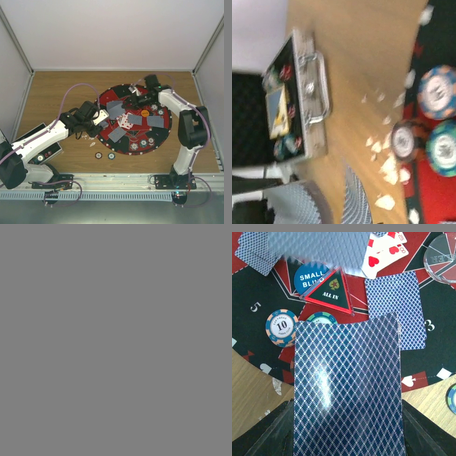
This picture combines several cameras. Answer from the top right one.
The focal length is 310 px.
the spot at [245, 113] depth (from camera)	25 in
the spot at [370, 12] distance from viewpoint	14 in
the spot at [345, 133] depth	17 in
